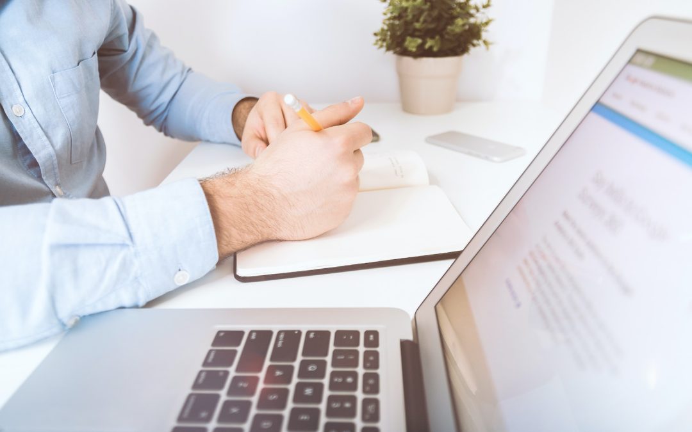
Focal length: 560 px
The white ceramic pot is approximately 8.7 cm in width.
The image puts the white notebook at a depth of 48.1 cm.
Edge to edge, the shirt cuff at (171, 235) spans 6.3 cm.
Out of the shirt cuff at (171, 235) and the white ceramic pot, the one further from the camera is the white ceramic pot.
The distance between the lens and the keyboard key at (254, 352) is 34.0 cm.
Along the camera's viewing axis, the white smartphone is 68.0 cm out.
